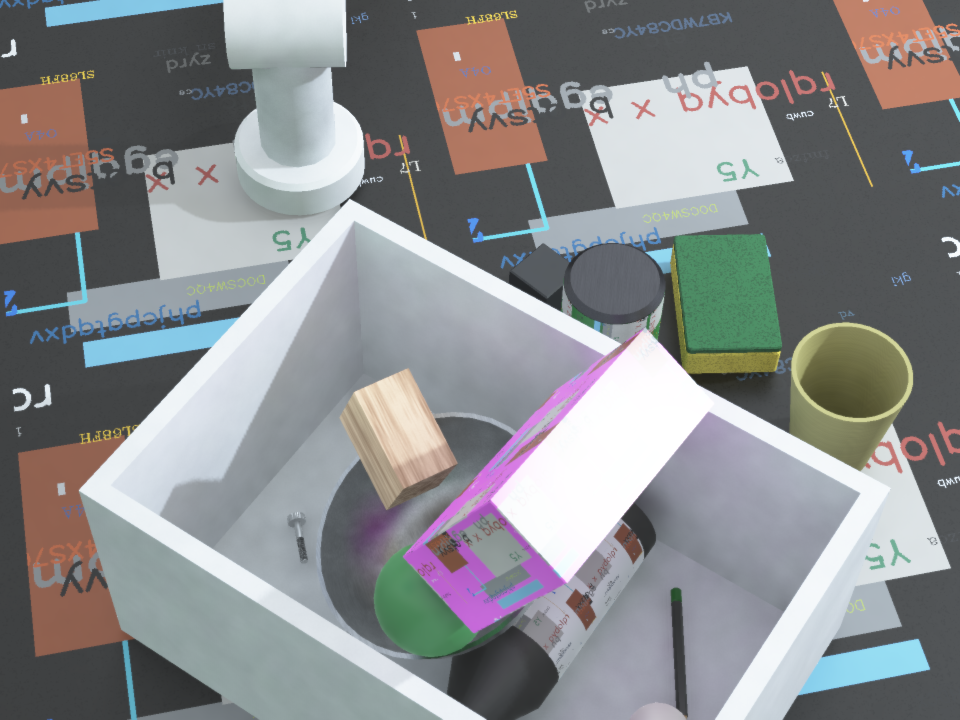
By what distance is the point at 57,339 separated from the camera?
1336 mm

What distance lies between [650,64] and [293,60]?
1.113ft

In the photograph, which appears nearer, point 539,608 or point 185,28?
point 539,608

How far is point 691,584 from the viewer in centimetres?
122.6

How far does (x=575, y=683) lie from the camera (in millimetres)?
1184

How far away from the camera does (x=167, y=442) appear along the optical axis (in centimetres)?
110.5

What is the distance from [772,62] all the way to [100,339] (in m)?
0.573

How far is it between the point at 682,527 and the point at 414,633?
0.760 ft

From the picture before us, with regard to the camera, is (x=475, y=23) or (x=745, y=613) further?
(x=475, y=23)

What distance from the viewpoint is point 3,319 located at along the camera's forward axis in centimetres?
134.6

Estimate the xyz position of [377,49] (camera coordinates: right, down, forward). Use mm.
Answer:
(-82, -247, 1505)

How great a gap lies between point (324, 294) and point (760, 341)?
31.3 centimetres

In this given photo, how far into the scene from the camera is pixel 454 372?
1.245m

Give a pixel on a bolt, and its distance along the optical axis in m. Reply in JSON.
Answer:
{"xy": [297, 524], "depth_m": 1.238}

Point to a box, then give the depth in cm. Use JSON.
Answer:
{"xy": [559, 483], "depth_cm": 99.1}

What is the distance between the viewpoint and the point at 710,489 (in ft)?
3.815

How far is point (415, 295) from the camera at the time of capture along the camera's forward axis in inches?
47.40

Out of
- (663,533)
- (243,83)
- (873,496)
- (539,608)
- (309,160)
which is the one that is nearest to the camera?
(873,496)

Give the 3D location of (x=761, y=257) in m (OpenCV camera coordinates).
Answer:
(0.201, -0.073, 1.348)
